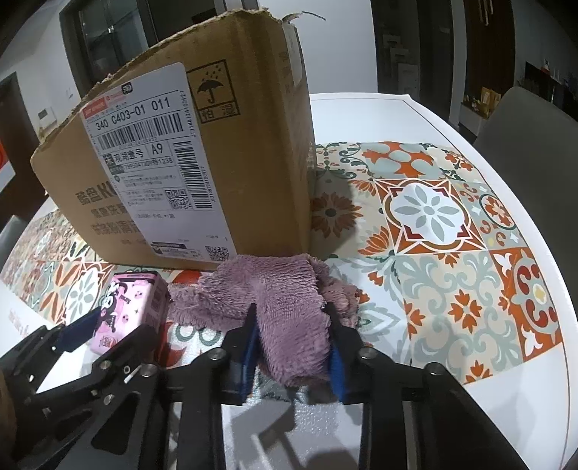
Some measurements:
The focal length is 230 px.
### Please tell me the depth of pixel column 363, row 141 as seen from the camera.
0.28 meters

### the depth at pixel column 287, row 214?
0.11 meters

### which of the patterned tablecloth at column 438, row 233 and the purple towel at column 279, row 309 does the camera see from farther away
The patterned tablecloth

### In this picture, how far from the camera is pixel column 159, row 338?
0.14 meters

### Is pixel column 384, row 359 more remote from the camera than pixel column 266, row 161? Return a boolean.
False

### what is distance of pixel column 201, row 124 to the camera
0.08 meters

### Pixel column 477, row 254 — depth?
0.14 meters

